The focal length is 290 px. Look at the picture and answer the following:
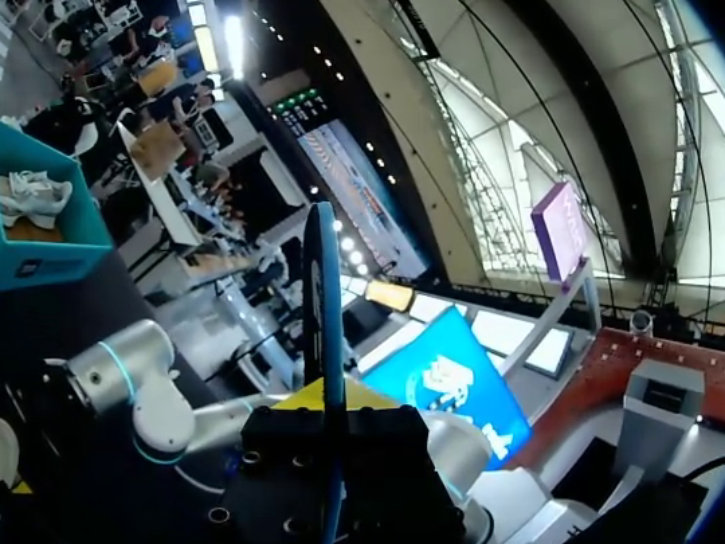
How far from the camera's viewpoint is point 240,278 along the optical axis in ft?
14.291

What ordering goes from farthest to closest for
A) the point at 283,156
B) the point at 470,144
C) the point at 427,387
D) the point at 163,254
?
the point at 283,156
the point at 470,144
the point at 163,254
the point at 427,387

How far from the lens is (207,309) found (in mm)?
3329

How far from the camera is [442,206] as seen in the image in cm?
643.0

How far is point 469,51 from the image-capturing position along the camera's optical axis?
13.164 feet

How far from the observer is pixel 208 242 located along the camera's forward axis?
3.101 meters

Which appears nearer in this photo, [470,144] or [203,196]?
[203,196]

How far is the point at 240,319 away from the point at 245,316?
0.066 metres

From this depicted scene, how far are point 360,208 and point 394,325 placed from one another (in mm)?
2824

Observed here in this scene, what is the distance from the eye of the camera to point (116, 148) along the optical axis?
1.468 m

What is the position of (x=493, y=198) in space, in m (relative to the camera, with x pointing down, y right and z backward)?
(-1.607, 2.914, -5.668)

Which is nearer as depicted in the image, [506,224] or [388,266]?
[506,224]

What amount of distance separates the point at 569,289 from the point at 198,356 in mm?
3454

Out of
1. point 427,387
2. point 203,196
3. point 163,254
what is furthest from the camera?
point 203,196

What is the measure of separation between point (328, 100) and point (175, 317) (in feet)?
20.454

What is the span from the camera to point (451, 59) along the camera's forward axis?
177.89 inches

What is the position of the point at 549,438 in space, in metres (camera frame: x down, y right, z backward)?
(1.284, 1.497, -1.576)

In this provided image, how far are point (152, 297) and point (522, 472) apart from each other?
2.807m

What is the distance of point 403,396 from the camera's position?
51.19 inches

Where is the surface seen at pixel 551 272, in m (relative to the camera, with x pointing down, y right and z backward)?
(0.003, 1.477, -1.867)

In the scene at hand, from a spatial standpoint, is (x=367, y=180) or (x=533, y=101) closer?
(x=533, y=101)

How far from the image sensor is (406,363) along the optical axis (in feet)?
4.373

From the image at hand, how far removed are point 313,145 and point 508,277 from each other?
17.441ft
